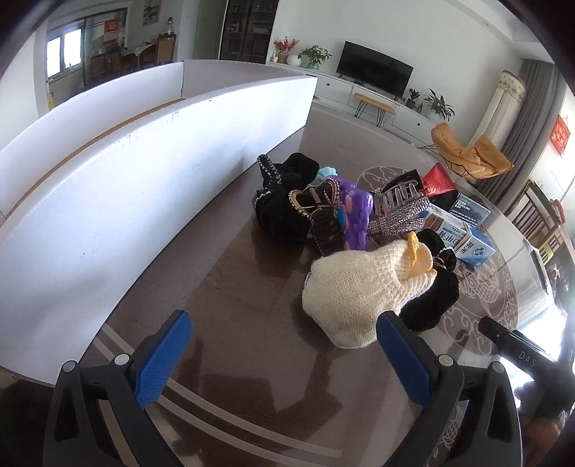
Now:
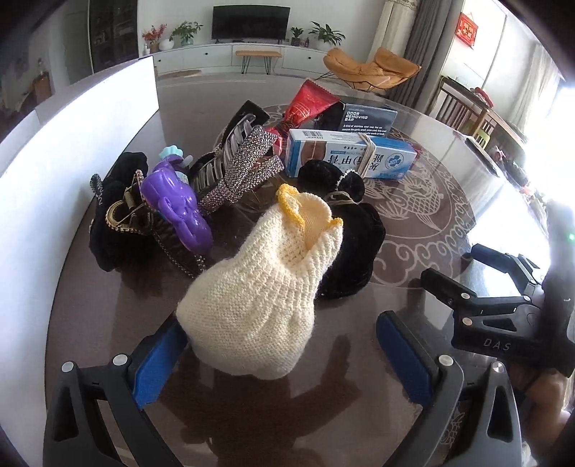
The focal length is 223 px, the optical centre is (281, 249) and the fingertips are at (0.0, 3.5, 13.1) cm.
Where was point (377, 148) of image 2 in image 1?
[472, 237]
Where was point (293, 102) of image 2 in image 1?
[426, 177]
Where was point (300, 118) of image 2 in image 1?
[428, 192]
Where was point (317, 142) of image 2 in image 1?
[438, 217]
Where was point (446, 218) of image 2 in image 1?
[498, 310]
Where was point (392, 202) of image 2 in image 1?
[467, 282]
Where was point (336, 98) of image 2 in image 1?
[456, 186]
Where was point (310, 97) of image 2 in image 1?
[438, 178]
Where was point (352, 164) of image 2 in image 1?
[452, 243]
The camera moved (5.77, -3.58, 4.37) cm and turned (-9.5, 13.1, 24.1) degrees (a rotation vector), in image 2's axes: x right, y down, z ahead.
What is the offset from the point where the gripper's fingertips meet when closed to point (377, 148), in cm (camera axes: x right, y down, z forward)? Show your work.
In image 1: (472, 237)
Lens distortion: too large to triangulate
Estimated depth ≈ 17.4 cm
Right of the camera ≈ 8.8 cm
Down from the camera ≈ -9.2 cm
Offset = (right, down, depth) − fingertips = (8.8, -9.2, 17.4) − (0.0, 3.5, 13.1) = (8.8, -12.7, 4.3) cm
Between the fingers? no
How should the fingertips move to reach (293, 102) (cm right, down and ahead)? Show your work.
In image 1: (426, 177)
Lens distortion: too large to triangulate
Estimated depth ≈ 18.1 cm
Right of the camera ≈ 1.2 cm
Down from the camera ≈ -14.3 cm
Offset = (right, down, depth) − fingertips = (1.2, -14.3, 18.1) − (0.0, 3.5, 13.1) = (1.2, -17.8, 5.0) cm
Between the fingers? no
